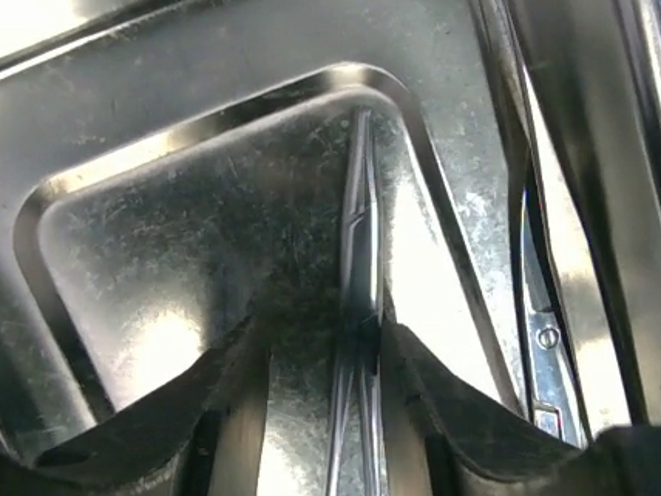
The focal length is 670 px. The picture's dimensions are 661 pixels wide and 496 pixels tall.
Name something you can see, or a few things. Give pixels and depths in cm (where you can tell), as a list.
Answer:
- thin steel forceps (360, 232): 16.2 cm
- hinged instrument (545, 340)

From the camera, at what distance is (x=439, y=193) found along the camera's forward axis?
0.16 m

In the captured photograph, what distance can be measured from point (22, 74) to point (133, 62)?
0.03 m

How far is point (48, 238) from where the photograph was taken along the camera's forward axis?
0.529 ft

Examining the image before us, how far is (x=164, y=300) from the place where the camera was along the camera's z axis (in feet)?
0.54

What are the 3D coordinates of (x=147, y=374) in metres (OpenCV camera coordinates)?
(-0.046, 0.032, 0.169)

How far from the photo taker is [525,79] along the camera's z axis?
0.16 metres

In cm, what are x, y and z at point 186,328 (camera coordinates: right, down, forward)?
(-3.6, 2.0, 16.7)

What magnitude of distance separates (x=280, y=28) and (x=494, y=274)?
79mm

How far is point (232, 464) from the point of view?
9.3cm

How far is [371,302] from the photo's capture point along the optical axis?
0.545 ft

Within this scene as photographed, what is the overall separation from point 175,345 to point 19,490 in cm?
13.2

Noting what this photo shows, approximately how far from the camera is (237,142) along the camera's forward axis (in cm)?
15.7

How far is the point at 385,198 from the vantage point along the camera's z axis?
0.16m

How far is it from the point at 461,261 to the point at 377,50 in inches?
2.17
